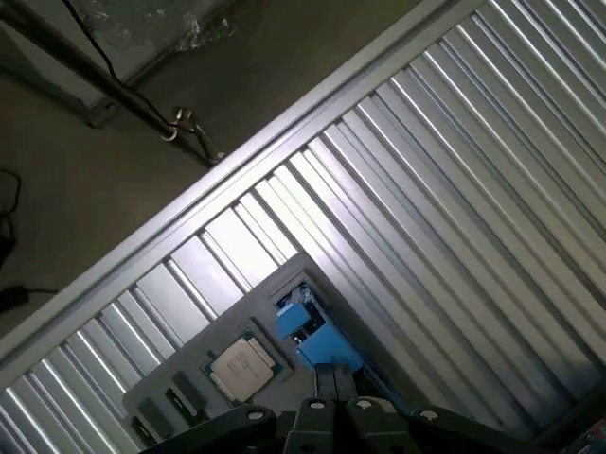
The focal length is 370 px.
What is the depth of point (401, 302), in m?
0.328
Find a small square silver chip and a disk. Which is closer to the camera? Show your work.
Small square silver chip: pixel (241, 365), depth ≈ 30.3 cm
Disk: pixel (317, 341), depth ≈ 16.8 cm
Compare the depths: 16.8 < 30.3
Closer to the camera: disk
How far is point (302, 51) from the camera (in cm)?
116.7
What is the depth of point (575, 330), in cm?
32.4
